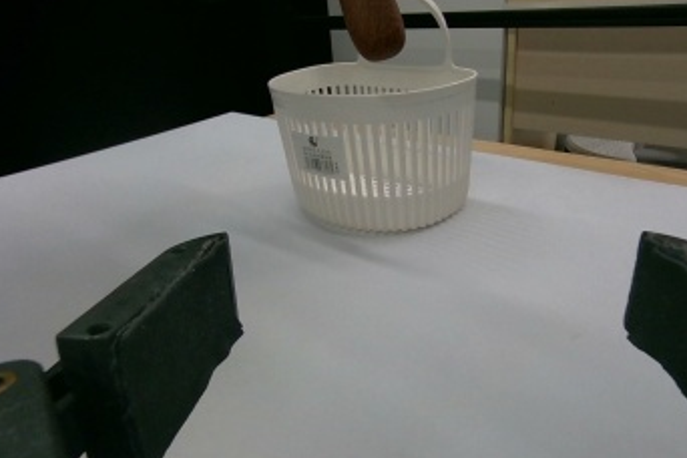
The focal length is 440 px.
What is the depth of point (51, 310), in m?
0.259
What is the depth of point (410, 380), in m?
0.197
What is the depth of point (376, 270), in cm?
27.7
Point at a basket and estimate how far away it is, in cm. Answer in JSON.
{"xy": [374, 117], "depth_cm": 27.1}
